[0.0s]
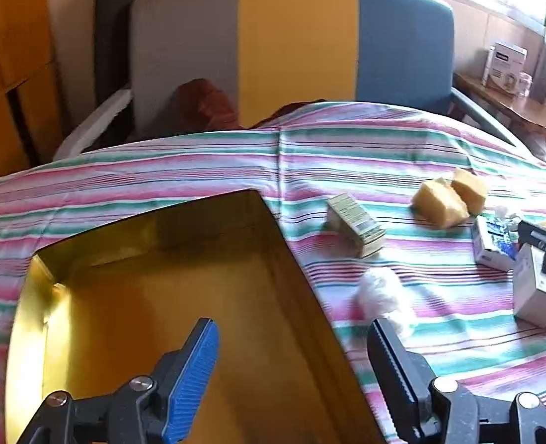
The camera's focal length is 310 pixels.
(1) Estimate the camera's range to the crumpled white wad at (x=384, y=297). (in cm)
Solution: 23.7 cm
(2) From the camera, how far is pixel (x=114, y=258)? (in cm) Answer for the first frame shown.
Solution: 31.5 cm
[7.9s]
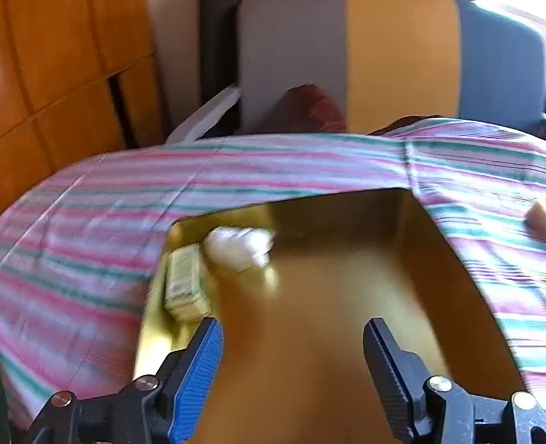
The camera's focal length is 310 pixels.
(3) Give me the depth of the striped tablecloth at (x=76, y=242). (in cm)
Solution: 41.3 cm
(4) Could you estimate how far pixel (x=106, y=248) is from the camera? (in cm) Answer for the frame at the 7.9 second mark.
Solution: 38.9 cm
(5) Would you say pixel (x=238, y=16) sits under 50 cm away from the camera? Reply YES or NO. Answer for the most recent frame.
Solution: NO
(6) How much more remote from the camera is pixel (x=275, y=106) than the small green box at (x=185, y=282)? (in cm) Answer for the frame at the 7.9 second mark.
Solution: 72.7 cm
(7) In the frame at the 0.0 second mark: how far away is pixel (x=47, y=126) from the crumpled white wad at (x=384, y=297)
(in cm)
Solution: 139.0 cm
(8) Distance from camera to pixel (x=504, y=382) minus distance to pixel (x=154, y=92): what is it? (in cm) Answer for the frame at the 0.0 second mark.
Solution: -72.0 cm
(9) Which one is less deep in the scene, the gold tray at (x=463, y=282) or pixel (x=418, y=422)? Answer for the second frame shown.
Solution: pixel (x=418, y=422)
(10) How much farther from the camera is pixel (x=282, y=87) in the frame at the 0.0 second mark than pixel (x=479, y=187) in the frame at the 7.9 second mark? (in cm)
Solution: 50.9 cm
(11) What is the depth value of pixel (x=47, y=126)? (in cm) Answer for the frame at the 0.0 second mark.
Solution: 99.5 cm
